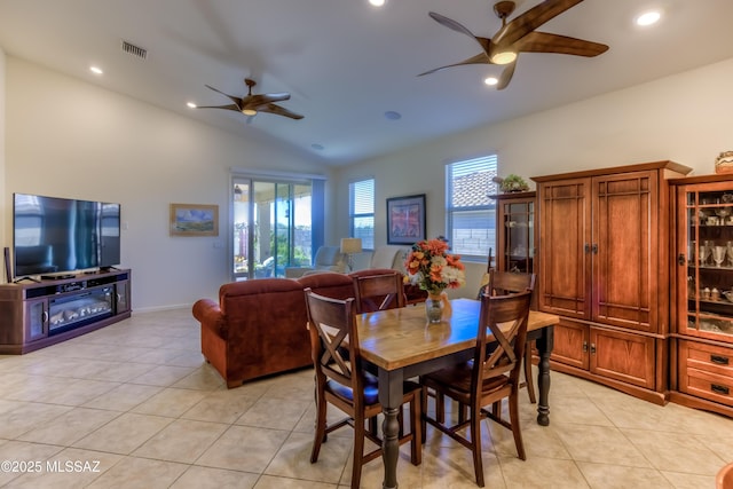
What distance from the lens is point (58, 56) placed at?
4.70 meters

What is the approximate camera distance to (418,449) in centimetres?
202

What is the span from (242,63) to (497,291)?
3.83m

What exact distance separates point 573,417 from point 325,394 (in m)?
1.83

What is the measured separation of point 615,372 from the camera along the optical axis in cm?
298

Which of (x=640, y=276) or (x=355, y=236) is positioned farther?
(x=355, y=236)

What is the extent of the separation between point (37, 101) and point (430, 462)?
659cm

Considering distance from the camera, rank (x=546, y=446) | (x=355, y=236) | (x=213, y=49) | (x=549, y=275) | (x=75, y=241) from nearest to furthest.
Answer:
(x=546, y=446) → (x=549, y=275) → (x=213, y=49) → (x=75, y=241) → (x=355, y=236)

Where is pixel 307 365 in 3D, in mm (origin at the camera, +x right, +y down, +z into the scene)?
(-567, 1167, 3438)

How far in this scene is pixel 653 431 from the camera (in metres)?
2.38

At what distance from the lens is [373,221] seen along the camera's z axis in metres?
7.03

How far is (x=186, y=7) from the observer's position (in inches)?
133

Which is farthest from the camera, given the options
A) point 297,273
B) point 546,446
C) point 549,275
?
point 297,273

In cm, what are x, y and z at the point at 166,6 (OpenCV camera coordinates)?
(-190, -227, 341)

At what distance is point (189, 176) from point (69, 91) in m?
1.95

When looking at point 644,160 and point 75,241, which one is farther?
point 75,241

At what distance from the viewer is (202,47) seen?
4027 mm

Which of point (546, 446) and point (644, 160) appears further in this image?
point (644, 160)

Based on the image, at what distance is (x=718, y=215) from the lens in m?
2.70

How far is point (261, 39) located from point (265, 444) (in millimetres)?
3655

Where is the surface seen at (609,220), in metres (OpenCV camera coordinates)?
(2.04, -0.20, 2.99)

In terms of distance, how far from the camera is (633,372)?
2881 mm

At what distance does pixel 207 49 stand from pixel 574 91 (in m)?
3.99
